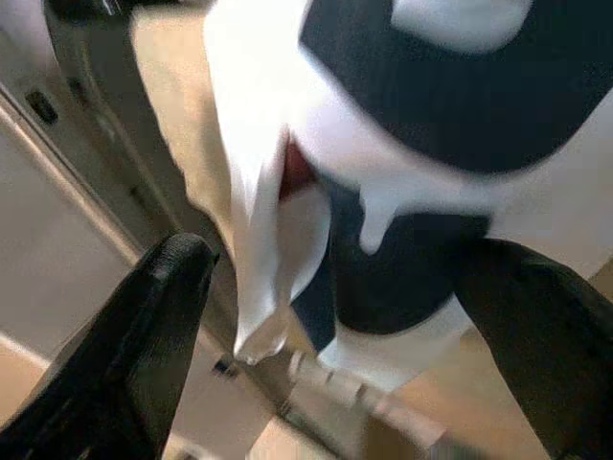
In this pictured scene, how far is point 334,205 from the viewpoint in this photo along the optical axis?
9.8cm

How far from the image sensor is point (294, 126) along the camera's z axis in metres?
0.093

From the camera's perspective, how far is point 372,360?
129 mm

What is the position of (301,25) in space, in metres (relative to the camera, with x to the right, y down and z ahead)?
(-0.001, -0.043, 0.082)

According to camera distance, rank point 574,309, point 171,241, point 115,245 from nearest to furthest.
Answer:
point 574,309 < point 171,241 < point 115,245

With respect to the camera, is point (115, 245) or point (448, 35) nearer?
point (448, 35)

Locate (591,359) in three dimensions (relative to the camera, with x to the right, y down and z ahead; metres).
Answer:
(0.045, 0.021, 0.061)

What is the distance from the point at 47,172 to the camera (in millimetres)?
365

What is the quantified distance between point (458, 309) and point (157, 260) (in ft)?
0.265

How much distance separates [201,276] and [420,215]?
5.4 centimetres

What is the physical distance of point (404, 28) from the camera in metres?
0.071

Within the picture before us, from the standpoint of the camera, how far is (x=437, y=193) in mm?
87

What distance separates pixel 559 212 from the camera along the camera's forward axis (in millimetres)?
93

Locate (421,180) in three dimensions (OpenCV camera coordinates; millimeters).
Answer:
(26, -10, 86)

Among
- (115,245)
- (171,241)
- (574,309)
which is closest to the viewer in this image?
(574,309)

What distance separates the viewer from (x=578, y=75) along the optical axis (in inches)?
2.91

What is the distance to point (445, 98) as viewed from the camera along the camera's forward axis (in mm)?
75

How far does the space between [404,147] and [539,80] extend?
2.7 centimetres

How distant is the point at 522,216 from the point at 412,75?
45 mm

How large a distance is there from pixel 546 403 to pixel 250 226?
8.2cm

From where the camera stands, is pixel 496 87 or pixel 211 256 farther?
pixel 211 256

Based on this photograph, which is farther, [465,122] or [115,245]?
[115,245]

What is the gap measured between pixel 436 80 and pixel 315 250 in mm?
60
